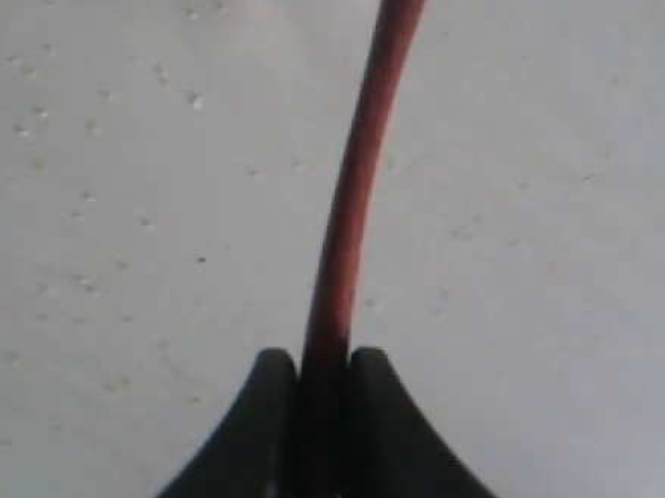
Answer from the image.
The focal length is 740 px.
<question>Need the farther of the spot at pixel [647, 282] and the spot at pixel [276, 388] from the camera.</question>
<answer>the spot at pixel [647, 282]</answer>
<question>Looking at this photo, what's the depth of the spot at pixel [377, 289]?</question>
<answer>243 millimetres</answer>
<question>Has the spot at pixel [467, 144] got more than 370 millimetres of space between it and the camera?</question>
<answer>no</answer>
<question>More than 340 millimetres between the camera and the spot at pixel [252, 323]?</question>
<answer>no</answer>
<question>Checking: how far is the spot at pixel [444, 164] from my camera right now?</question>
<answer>240 millimetres</answer>
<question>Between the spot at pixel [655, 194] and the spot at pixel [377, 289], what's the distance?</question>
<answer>105 millimetres</answer>
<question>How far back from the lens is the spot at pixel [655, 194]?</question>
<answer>262 millimetres</answer>
